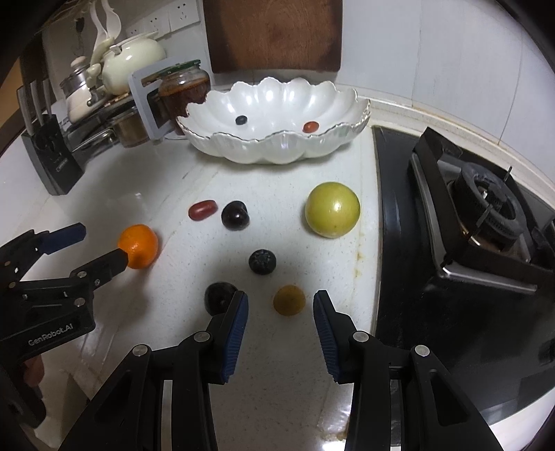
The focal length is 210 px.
> The scalloped bowl at (278, 146) and the white counter at (278, 382): which one is nearer to the camera?
[a] the white counter [b] the scalloped bowl
a
> between the dark plum at (219, 297) and the spot at (360, 351) which is further from camera
[a] the dark plum at (219, 297) [b] the spot at (360, 351)
a
> What distance separates the small yellow-brown fruit at (289, 300) from the camera?
[a] 8.2 cm [b] 14.5 cm
b
> Please determine whether the spot at (210, 365) is closer to the camera than the spot at (348, 116).
[a] No [b] Yes
b
> Where along the depth axis is the spot at (388, 250), counting from the camera?
[a] 17.6 cm [b] 9.1 cm [c] 4.7 cm [d] 34.1 cm
a
> depth of the spot at (112, 298)
[a] 32.3 cm [b] 8.6 cm [c] 16.6 cm [d] 62.8 cm
c
> Give me the depth of the spot at (141, 215).
[a] 5.1 cm [b] 50.3 cm [c] 23.4 cm [d] 10.9 cm
c
> I'd like the distance from the camera to the spot at (221, 229).
[a] 20.9 cm [b] 9.9 cm [c] 44.1 cm [d] 93.0 cm
a
